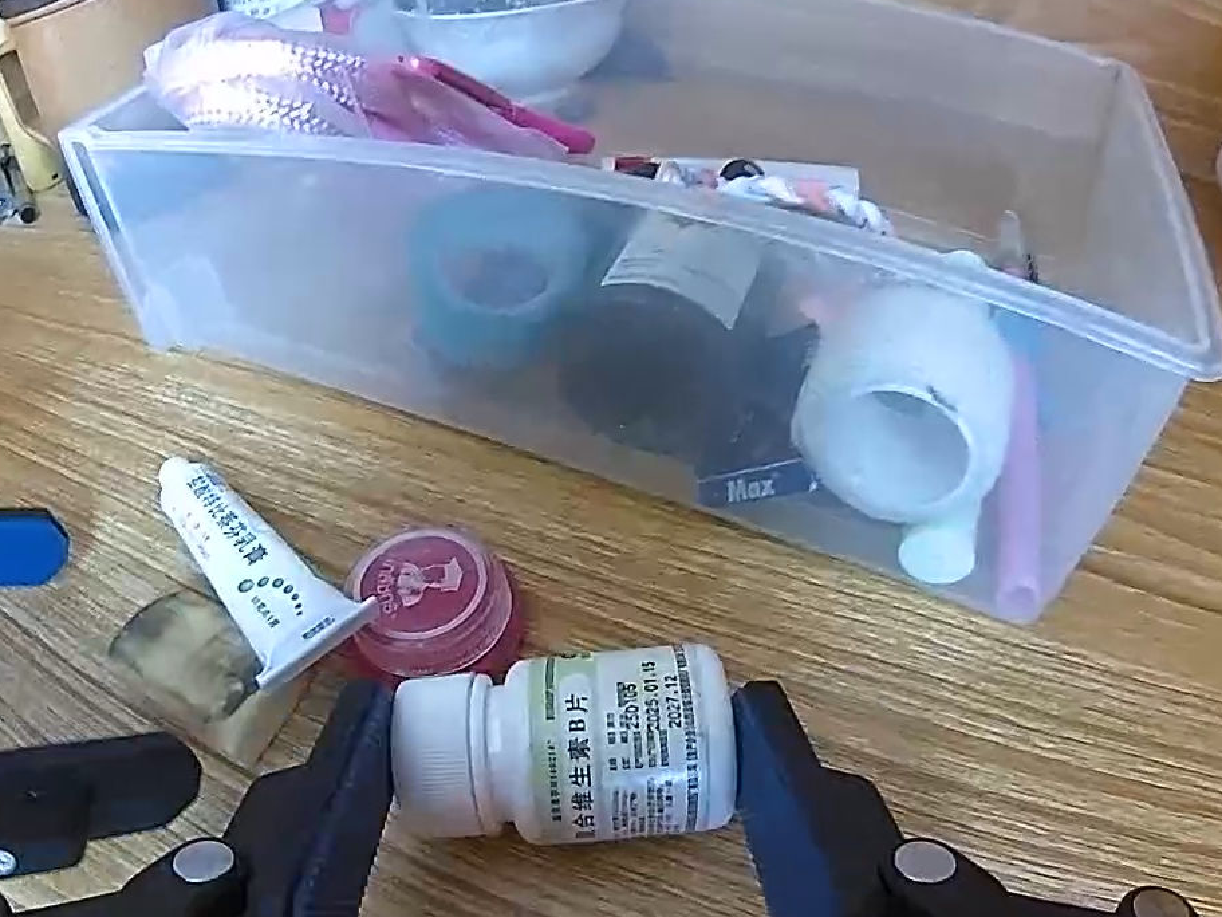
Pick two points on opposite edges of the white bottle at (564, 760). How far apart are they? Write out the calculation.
True size ~ 2.7 cm
Opposite edges: (555, 657), (572, 843)
Size in the image = sqrt((572 - 555)**2 + (843 - 657)**2) = 187 px
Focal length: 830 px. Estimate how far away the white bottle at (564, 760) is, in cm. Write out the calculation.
Distance = focal length * true size / size in the image = 830 * 2.7 / 187 = 12.0 cm
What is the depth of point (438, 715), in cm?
11.5
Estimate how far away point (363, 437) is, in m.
0.20
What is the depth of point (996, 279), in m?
0.10
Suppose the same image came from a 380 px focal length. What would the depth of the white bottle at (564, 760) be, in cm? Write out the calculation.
Distance = focal length * true size / size in the image = 380 * 2.7 / 187 = 5.5 cm
